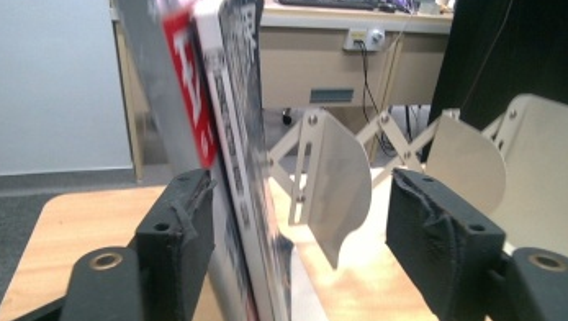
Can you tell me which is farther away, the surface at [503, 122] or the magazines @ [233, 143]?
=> The surface at [503, 122]
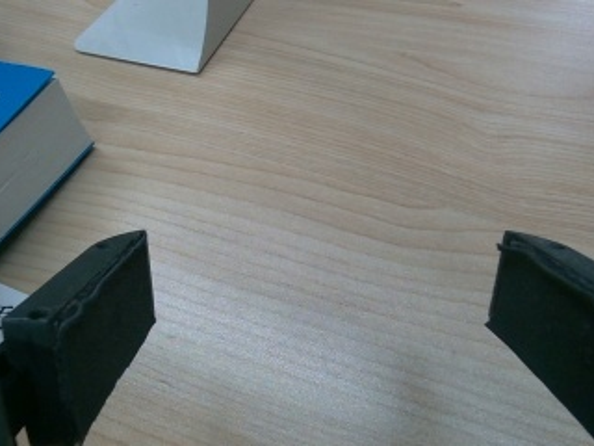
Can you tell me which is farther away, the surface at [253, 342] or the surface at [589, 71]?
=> The surface at [589, 71]
